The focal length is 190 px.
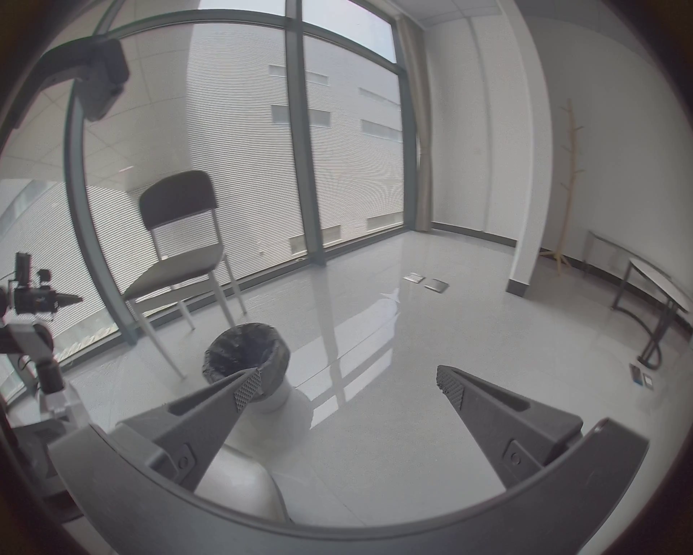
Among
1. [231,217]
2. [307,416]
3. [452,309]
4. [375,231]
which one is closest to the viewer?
[307,416]

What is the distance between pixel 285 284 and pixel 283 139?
42.26 inches

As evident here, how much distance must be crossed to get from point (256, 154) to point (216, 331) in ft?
3.798

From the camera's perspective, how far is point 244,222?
1174 millimetres

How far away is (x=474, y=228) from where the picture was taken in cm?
204.6

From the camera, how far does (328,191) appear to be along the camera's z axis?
1.532 meters

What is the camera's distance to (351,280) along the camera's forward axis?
4.223ft

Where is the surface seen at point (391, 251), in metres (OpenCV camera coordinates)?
(0.428, -0.249, 1.734)

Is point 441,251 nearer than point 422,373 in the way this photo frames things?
No

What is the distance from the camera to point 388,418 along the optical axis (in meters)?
0.489

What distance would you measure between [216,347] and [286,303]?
23.88 inches

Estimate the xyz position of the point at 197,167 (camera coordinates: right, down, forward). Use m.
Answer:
(-0.914, -0.676, 0.856)

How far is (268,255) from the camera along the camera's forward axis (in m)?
1.377

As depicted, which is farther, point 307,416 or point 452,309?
point 452,309

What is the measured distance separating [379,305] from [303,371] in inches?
21.12

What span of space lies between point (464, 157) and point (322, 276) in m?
2.184

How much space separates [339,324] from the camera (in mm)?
904

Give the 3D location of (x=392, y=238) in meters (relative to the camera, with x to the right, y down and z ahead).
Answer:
(0.538, -0.449, 2.098)

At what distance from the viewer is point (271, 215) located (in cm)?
129.3

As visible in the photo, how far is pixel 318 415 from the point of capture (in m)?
0.513

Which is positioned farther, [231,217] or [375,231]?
[375,231]

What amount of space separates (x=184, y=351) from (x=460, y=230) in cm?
290.6

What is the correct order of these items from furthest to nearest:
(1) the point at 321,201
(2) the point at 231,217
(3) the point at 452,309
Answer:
(1) the point at 321,201, (2) the point at 231,217, (3) the point at 452,309
